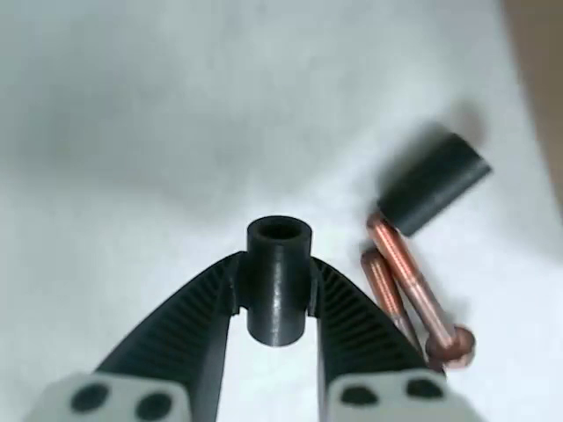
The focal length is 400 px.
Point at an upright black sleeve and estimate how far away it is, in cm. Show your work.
Location: (279, 281)
Opposite edges: (273, 216), (273, 346)
Span in the image = 346 - 216 = 130 px
True span ~ 4.1 cm
Depth = focal length * true span / span in the image = 400 * 4.1 / 130 = 12.6 cm
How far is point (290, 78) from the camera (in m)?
0.124
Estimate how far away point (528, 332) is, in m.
0.169
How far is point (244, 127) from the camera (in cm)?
13.2
